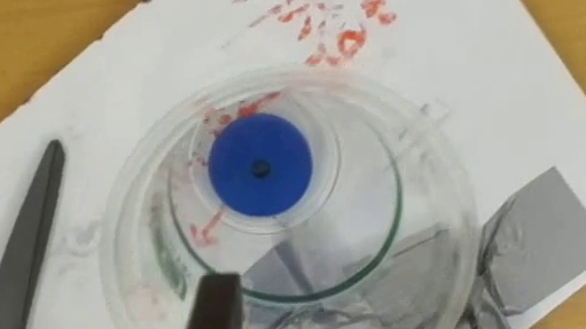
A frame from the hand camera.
> 5.5 cm of clearance, enough for the blue token? (yes/no)
Yes.
> How far into the scene is the blue token, counting from the camera (centimeters)? A rough figure will do.
About 31 cm.
